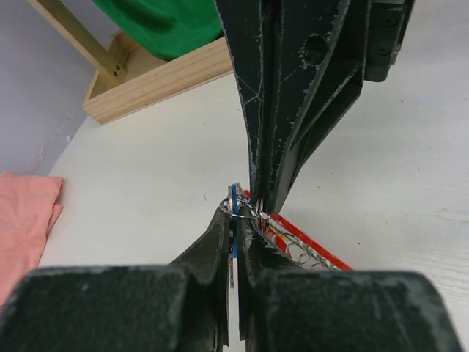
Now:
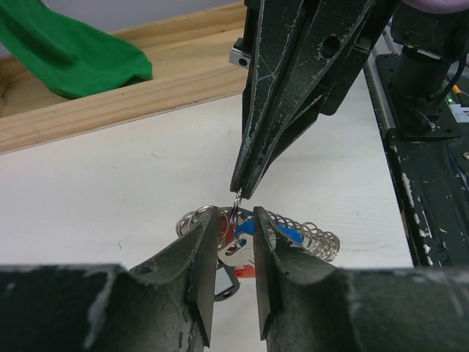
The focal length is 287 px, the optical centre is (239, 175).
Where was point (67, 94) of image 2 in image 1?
[165, 56]
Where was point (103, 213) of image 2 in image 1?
[193, 167]
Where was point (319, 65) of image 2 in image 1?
moved
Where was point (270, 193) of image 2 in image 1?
[358, 149]
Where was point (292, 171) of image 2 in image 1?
[389, 123]
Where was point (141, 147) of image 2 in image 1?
[229, 103]
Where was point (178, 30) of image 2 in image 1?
out of view
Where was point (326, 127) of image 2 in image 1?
[447, 61]
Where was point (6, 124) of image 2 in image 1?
[122, 90]
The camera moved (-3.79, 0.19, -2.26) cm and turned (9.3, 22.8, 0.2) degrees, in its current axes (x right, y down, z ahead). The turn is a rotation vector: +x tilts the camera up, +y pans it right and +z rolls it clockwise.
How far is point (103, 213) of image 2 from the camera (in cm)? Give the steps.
Same point in image 1: (193, 167)
Lens distortion: small
Without the rotation = (193, 167) rotated by (-9.3, -22.8, -0.2) degrees = (59, 217)
Parallax in x = 59 − 103 = -44 px
Pixels from centre = 59 − 239 = -180 px
Depth = (focal length × move right − pixels from centre × move ahead) ÷ parallax = (287 × (-3.79) − (-180) × (-2.26)) ÷ (-44) = (-1087.73 − 406.8) ÷ (-44) = -1494.53 ÷ (-44) = 34.0 cm
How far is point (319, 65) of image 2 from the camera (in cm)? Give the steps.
Same point in image 1: it moved, so can't triangulate
Estimated depth ≈ 12.4 cm
